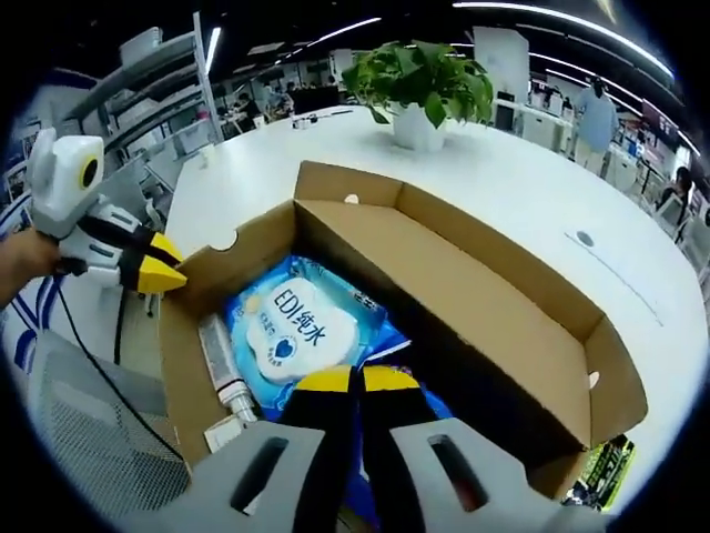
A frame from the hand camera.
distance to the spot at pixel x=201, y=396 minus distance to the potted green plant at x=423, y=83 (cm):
-24.9
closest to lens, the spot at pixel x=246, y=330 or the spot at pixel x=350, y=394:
spot at pixel x=350, y=394
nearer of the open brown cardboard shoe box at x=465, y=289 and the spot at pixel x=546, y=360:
spot at pixel x=546, y=360
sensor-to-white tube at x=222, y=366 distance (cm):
15.7
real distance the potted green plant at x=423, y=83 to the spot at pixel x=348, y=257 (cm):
44.7
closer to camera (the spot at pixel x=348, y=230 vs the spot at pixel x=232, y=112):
spot at pixel x=348, y=230
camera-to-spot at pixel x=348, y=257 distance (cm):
16.2
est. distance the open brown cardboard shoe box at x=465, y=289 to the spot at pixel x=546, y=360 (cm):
7.9
